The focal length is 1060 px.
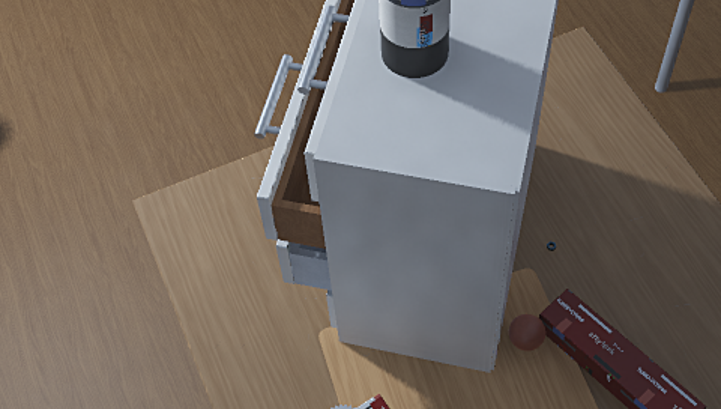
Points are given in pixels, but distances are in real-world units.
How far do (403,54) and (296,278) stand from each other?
30.8cm

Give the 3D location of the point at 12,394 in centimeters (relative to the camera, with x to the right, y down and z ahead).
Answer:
(-69.9, 38.1, 214.8)

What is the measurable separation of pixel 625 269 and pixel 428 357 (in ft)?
0.825

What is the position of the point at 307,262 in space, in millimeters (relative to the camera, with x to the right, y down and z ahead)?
(-54, 58, 1071)

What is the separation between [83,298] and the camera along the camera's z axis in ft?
7.408

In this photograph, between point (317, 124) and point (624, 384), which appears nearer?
point (317, 124)

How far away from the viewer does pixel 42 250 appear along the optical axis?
7.632ft

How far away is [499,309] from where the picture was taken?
3.397 feet

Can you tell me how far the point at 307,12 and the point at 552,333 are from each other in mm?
1666

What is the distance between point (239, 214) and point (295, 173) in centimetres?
26.6

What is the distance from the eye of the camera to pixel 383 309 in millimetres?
1088

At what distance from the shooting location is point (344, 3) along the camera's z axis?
1124 millimetres

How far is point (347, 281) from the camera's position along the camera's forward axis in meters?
1.057

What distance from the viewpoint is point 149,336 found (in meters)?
2.204

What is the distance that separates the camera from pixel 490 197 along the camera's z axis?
2.851 feet
